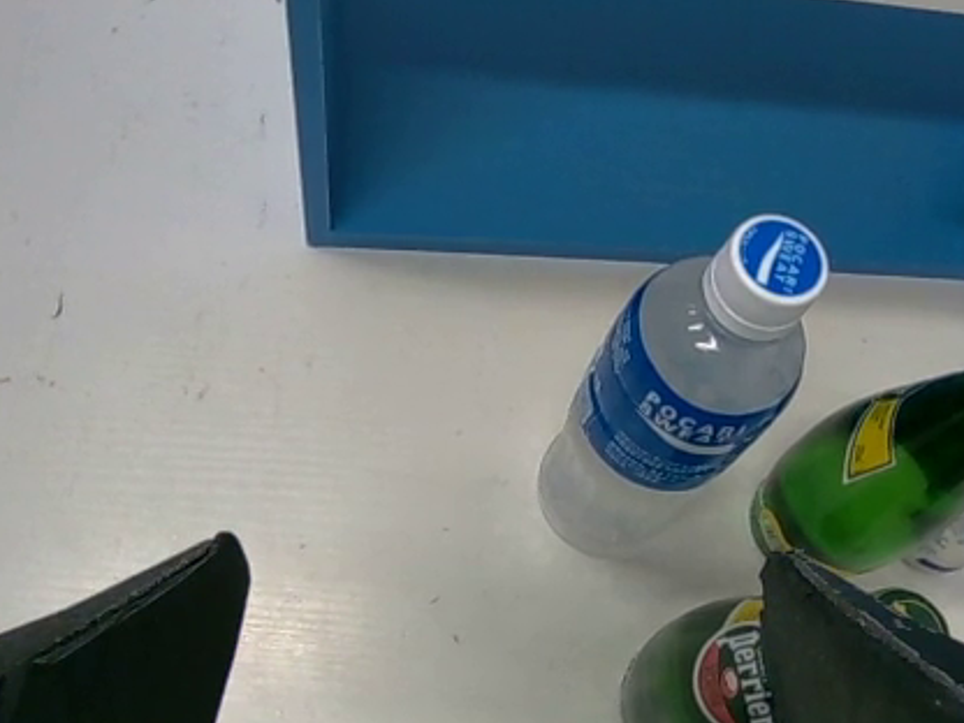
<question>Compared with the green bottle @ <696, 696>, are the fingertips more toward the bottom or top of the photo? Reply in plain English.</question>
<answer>The fingertips are closer to the top edge than the green bottle @ <696, 696>.</answer>
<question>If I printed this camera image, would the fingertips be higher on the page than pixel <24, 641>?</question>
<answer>Yes.</answer>
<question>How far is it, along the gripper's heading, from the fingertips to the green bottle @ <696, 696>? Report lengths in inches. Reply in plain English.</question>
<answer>2.2 inches or so.</answer>
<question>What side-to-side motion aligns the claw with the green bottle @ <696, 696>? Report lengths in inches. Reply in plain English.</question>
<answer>Should be 2.4 inches to the right.</answer>
